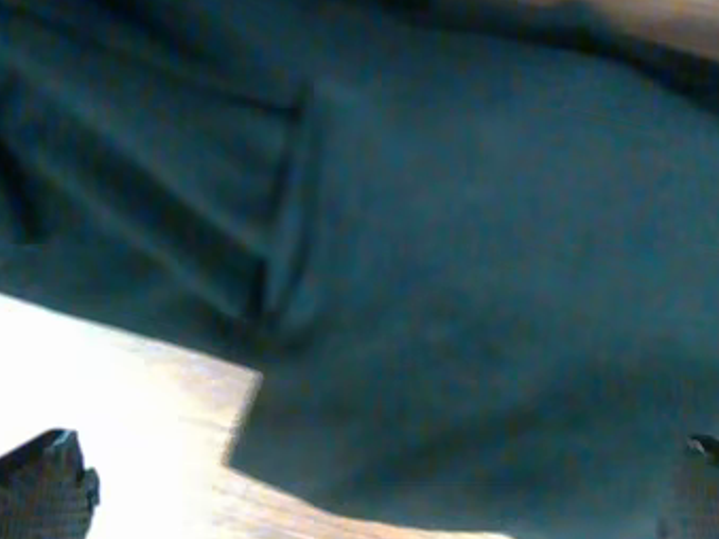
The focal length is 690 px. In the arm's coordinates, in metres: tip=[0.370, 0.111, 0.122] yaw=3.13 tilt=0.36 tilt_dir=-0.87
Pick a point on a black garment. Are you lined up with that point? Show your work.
Black garment: at (346, 172)
Where the gripper would land: (469, 275)
Error right in the picture ≈ -0.036 m
Error up in the picture ≈ 0.030 m
Picture right, in the arm's axes = (cos(yaw), sin(yaw)) = (cos(3.13), sin(3.13)) = (-1.000, 0.012)
Picture up, in the arm's axes = (-sin(yaw), cos(yaw)) = (-0.012, -1.000)
Move = error right * picture right + error up * picture up = -0.036 * (-1.000, 0.012) + 0.030 * (-0.012, -1.000) = (0.036, -0.030) m
New position = tip + move = (0.370, 0.111) + (0.036, -0.030) = (0.406, 0.081) m
Distance to move = sqrt(0.036^2 + (-0.030)^2) = 0.047 m
Lined up (within 0.02 m)? 0.047 >= 0.02, so no
